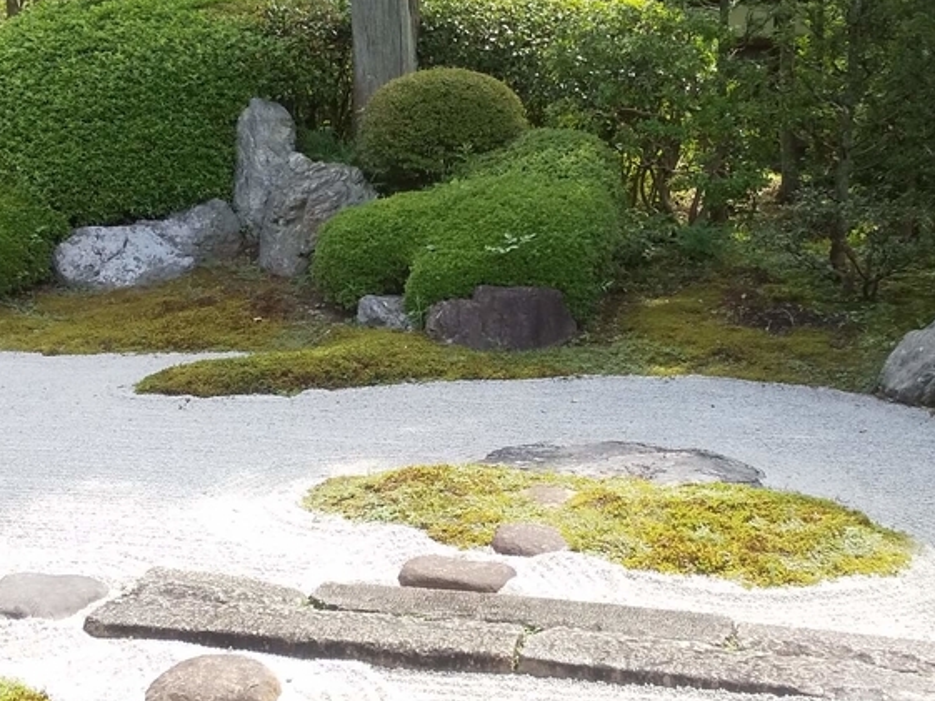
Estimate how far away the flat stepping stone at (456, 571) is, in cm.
403.1
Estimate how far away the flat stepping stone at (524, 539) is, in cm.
439.8
